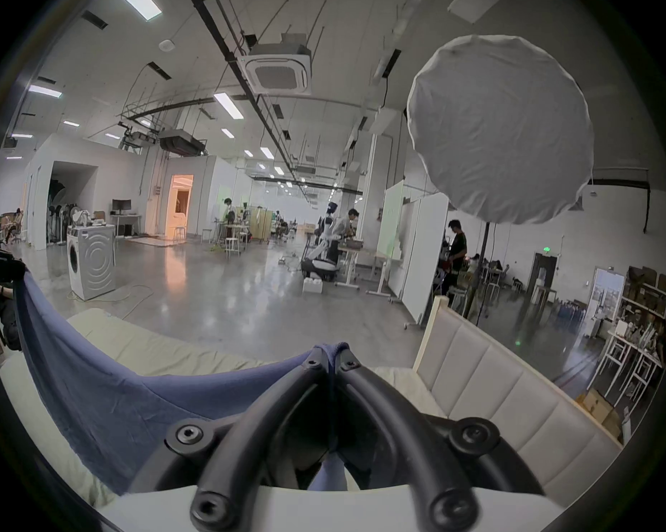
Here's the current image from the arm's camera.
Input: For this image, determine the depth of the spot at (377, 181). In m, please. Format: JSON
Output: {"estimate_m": 5.40}
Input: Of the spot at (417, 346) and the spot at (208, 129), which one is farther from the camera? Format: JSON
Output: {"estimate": "spot at (208, 129)"}
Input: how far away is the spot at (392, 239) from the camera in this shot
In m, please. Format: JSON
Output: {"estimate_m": 3.56}
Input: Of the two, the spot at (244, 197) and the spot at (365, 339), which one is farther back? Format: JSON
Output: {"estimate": "spot at (244, 197)"}
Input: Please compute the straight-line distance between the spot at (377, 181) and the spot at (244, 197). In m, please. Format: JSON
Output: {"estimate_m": 4.67}
